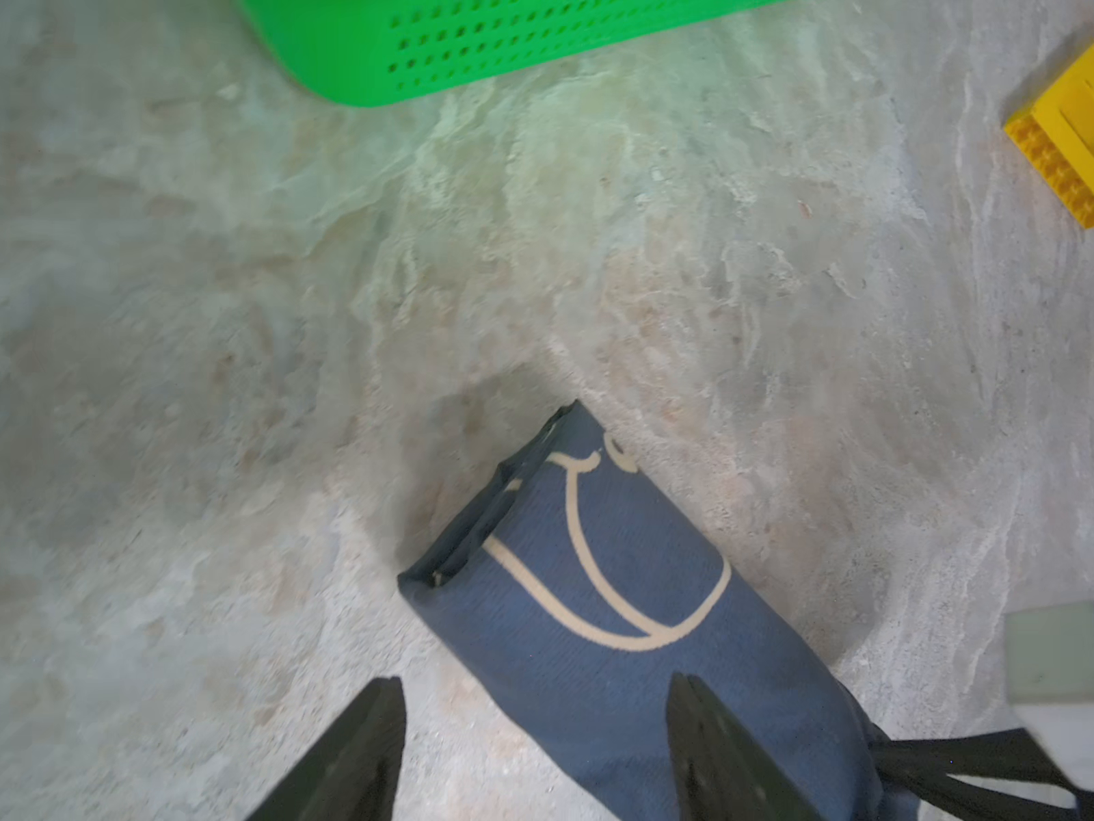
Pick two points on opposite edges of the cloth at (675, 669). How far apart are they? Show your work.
Physical size ~ 10.4 cm
Endpoints: (566, 772), (756, 594)
Size in pixels = sqrt((756 - 566)**2 + (772 - 594)**2) = 260 px
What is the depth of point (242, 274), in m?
0.174
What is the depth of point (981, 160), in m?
0.293
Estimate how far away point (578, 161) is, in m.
0.215
